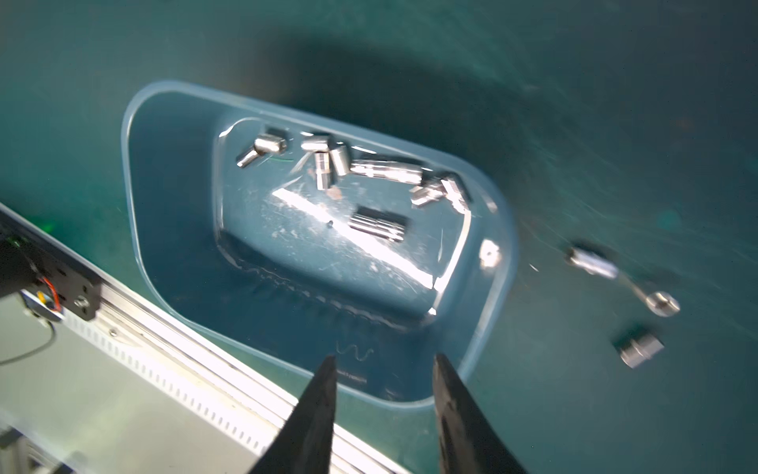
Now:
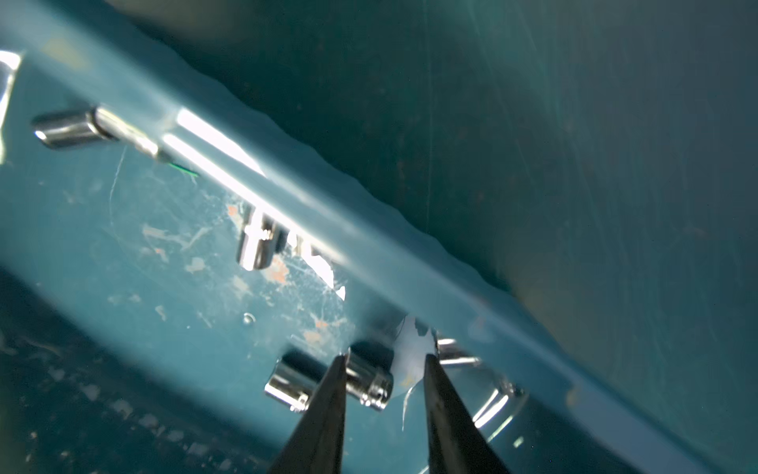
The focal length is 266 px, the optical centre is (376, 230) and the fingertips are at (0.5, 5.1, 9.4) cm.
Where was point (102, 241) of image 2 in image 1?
[264, 206]
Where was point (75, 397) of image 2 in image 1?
[273, 284]
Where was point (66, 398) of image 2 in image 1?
[270, 285]
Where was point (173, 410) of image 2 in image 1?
[310, 284]
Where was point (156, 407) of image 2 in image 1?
[303, 284]
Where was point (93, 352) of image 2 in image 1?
[272, 264]
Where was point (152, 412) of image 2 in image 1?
[303, 287]
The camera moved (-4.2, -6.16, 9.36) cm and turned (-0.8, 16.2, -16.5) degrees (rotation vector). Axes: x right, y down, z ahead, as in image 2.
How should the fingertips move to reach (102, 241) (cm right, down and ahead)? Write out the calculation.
Match in image 1: (264, 206)
Lens distortion: small
Corrected for the turn = (264, 206) rotated by (0.8, -16.2, 16.5) degrees = (176, 149)
Disparity in y = 149 − 241 = -92 px
Pixels from centre = 149 − 230 = -81 px
Depth = (focal length × move down − pixels from centre × move ahead) / disparity = (266 × (-6.16) − (-81) × 9.36) / (-92) = (-1638.56 − (-758.16)) / (-92) = -880.4 / (-92) = 9.6 cm
Right of the camera = (x − centre x) × depth / focal length = (102 − 376) × 9.6 / 266 = -9.9 cm
Down from the camera = (y − centre y) × depth / focal length = (241 − 230) × 9.6 / 266 = 0.4 cm
From the fingertips = (right, down, depth) − fingertips = (-9.9, 0.4, 9.6) − (0.5, 5.1, 9.4) = (-10.4, -4.7, 0.2) cm
Between the fingers? no
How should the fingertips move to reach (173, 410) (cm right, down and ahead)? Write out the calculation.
Match in image 1: (310, 284)
Lens distortion: small
Corrected for the turn = (310, 284) rotated by (0.8, -16.2, 16.5) degrees = (208, 252)
Disparity in y = 252 − 410 = -158 px
Pixels from centre = 252 − 230 = 22 px
Depth = (focal length × move down − pixels from centre × move ahead) / disparity = (266 × (-6.16) − 22 × 9.36) / (-158) = (-1638.56 − 205.92) / (-158) = -1844.48 / (-158) = 11.7 cm
Right of the camera ≈ -9.0 cm
Down from the camera ≈ 7.4 cm
From the fingertips = (right, down, depth) − fingertips = (-9.0, 7.4, 11.7) − (0.5, 5.1, 9.4) = (-9.5, 2.3, 2.3) cm
Between the fingers? no
